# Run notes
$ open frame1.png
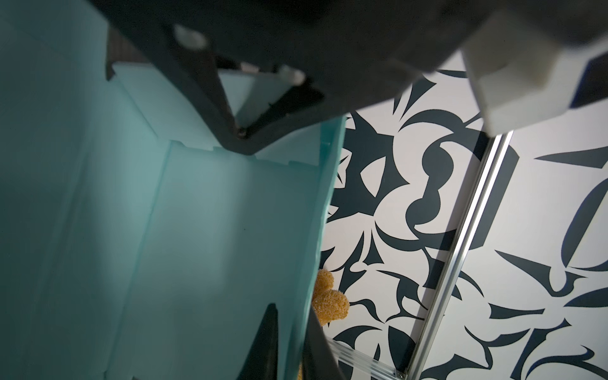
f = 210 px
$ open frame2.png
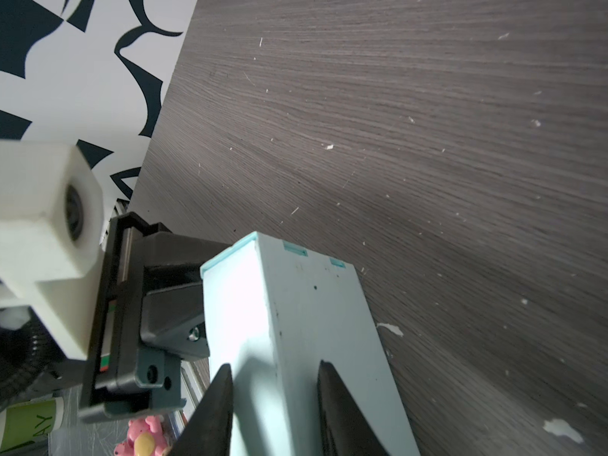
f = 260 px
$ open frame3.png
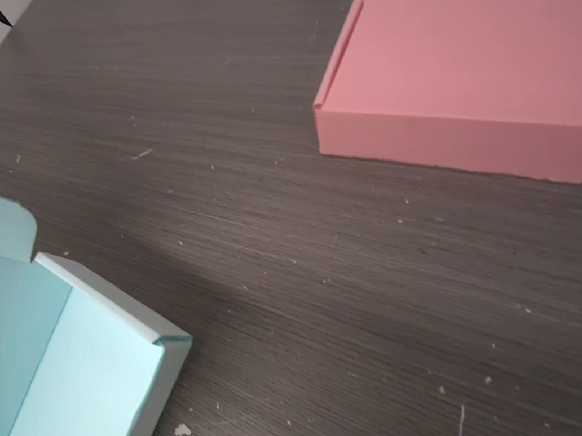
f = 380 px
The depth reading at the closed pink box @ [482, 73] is 25.9 cm.
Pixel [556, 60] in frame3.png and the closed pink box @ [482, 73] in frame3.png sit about 3.2 cm from each other.
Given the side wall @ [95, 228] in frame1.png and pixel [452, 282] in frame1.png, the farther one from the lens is pixel [452, 282] in frame1.png.
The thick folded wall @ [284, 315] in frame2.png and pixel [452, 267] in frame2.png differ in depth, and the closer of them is the thick folded wall @ [284, 315] in frame2.png.
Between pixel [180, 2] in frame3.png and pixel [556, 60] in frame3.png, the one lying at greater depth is pixel [180, 2] in frame3.png.
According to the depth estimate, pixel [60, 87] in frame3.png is 46.5 cm from the camera.
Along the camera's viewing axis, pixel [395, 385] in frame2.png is 15.9 cm out.
